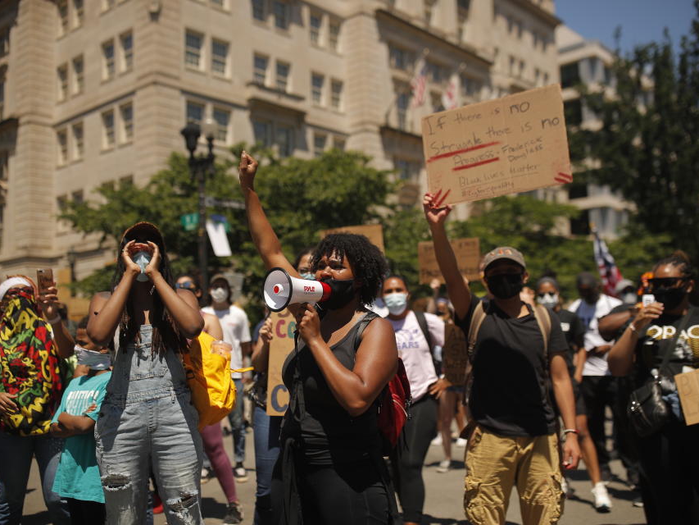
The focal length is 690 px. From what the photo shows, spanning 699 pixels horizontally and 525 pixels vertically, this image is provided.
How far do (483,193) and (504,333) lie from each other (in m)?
0.85

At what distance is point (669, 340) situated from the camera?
4386mm

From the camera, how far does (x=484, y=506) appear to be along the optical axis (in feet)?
13.0

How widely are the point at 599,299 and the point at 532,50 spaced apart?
157ft

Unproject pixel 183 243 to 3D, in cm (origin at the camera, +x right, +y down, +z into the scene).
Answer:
(-585, -68, 2413)

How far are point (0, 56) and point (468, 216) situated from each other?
2695 cm

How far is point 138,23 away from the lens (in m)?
29.0

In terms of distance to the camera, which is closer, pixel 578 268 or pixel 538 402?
pixel 538 402

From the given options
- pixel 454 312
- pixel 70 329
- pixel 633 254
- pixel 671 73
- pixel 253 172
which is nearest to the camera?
pixel 253 172

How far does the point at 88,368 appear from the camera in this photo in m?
4.28

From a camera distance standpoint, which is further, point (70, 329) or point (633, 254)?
point (633, 254)

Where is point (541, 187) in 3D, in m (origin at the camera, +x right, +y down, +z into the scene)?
(1.14, -0.45, 4.10)

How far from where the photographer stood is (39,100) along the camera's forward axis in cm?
3180

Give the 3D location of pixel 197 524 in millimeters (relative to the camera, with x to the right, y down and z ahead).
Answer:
(-782, 1344, 3506)

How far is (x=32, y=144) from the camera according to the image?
31.3 m

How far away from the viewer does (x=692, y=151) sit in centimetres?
2369

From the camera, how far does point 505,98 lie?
4249mm

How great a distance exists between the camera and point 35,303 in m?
4.86

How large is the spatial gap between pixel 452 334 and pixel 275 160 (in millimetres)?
19617

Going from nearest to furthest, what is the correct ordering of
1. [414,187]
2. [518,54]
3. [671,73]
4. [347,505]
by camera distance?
1. [347,505]
2. [671,73]
3. [414,187]
4. [518,54]

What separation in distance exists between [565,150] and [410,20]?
38703mm

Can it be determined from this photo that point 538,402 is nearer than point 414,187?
Yes

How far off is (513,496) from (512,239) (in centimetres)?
2575
